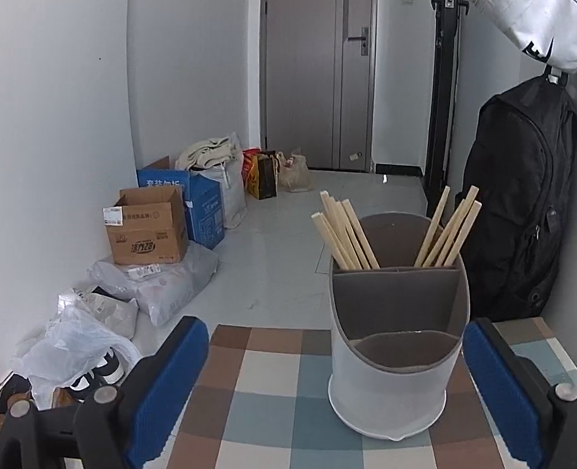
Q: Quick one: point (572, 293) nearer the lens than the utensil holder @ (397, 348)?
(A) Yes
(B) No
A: B
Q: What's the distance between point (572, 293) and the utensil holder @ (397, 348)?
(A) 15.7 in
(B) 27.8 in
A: A
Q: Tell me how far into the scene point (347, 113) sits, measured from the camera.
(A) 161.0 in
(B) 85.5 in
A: B
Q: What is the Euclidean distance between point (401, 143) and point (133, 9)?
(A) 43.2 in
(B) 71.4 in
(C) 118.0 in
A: B
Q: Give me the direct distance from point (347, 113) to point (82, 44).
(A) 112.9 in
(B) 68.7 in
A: B
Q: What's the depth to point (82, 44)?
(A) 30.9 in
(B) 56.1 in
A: A
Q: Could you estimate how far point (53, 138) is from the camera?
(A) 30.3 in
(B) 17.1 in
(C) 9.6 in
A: A
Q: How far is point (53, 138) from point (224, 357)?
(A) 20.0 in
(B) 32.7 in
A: B
